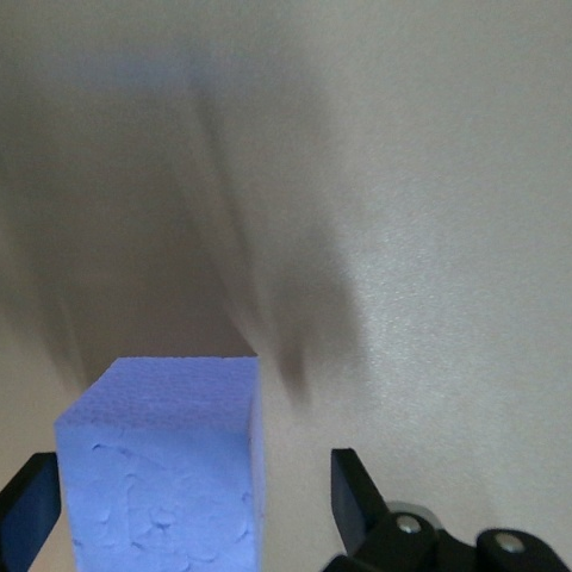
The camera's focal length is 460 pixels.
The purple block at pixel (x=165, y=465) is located 3 cm from the end effector's fingertips.
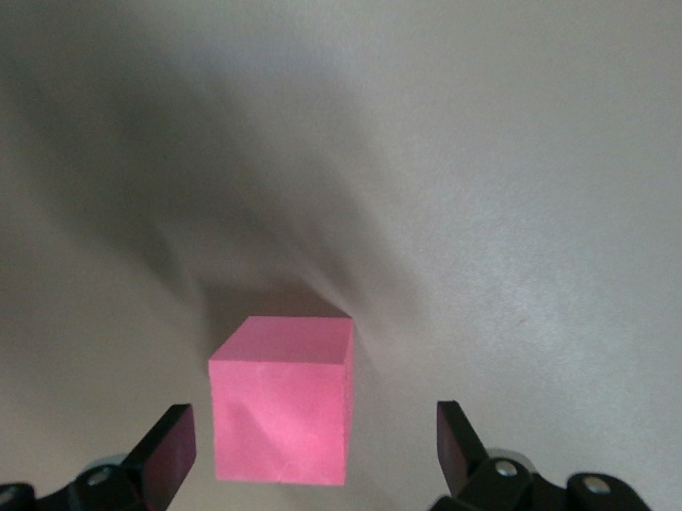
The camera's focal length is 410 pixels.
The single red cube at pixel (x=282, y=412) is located 2 cm from the end effector's fingertips.
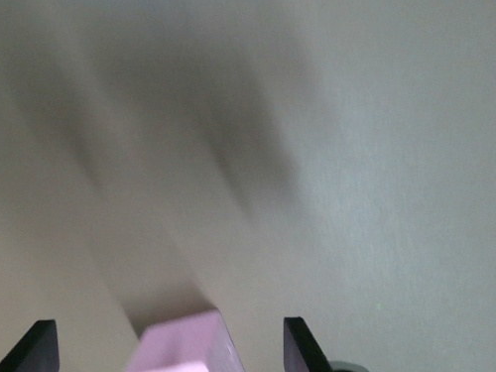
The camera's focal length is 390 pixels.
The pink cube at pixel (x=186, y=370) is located 8 cm from the end effector's fingertips.
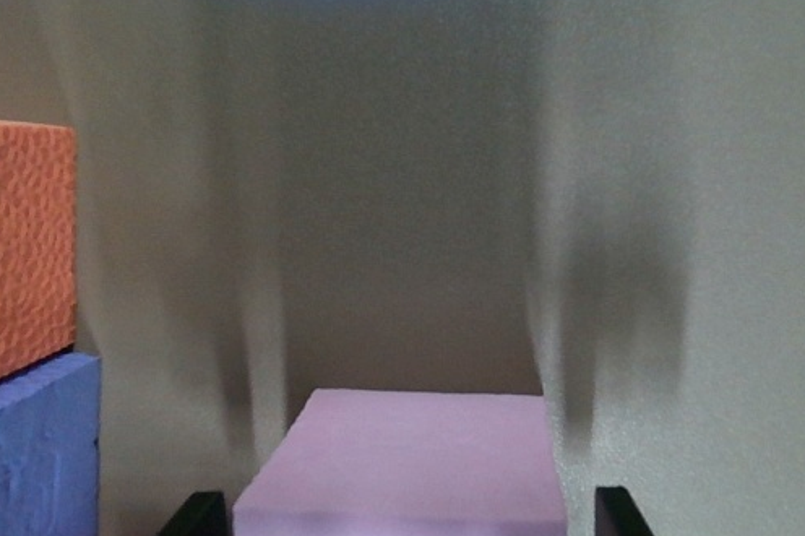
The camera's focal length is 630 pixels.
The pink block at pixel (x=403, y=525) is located 5 cm from the end effector's fingertips.
